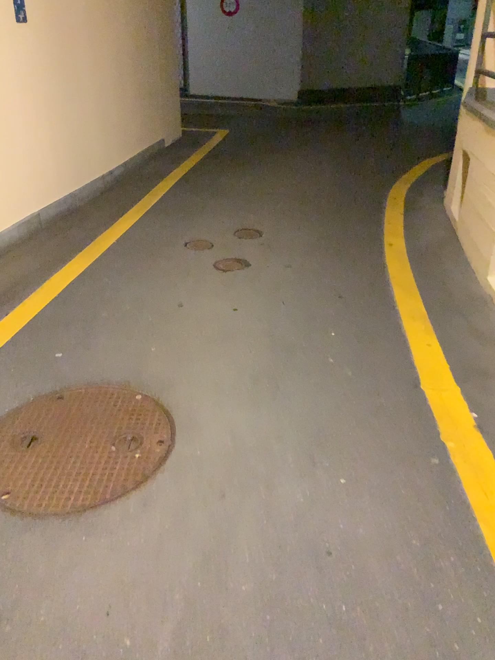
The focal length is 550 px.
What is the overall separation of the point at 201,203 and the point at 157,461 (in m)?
3.30

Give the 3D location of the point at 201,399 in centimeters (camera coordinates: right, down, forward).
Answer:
(-20, 34, 241)

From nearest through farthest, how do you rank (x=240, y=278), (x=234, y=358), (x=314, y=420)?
1. (x=314, y=420)
2. (x=234, y=358)
3. (x=240, y=278)

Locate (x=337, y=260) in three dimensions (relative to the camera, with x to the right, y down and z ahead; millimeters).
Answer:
(636, -435, 3814)

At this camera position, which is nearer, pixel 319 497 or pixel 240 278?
pixel 319 497

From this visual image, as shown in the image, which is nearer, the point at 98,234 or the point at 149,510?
the point at 149,510

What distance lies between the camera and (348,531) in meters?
1.76

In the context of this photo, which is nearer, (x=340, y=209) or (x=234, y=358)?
(x=234, y=358)

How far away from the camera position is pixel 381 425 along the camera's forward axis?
2.23 meters

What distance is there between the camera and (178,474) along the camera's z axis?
1996 mm

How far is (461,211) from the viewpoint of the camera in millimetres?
4086

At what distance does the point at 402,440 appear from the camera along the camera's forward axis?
7.04 feet

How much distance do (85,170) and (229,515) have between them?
401 centimetres

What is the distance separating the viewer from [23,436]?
2.20 metres

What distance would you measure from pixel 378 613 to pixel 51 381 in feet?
5.62

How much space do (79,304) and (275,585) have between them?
215 cm

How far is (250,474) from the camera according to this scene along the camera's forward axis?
1.99 metres

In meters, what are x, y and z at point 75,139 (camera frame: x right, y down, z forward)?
(-1.49, -1.60, 4.76)

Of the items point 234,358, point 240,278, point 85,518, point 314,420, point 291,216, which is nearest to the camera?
point 85,518

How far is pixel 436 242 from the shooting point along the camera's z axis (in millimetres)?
4121

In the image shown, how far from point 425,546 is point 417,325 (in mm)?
1194

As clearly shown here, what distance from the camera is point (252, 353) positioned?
2740 millimetres

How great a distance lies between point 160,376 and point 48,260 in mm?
1759
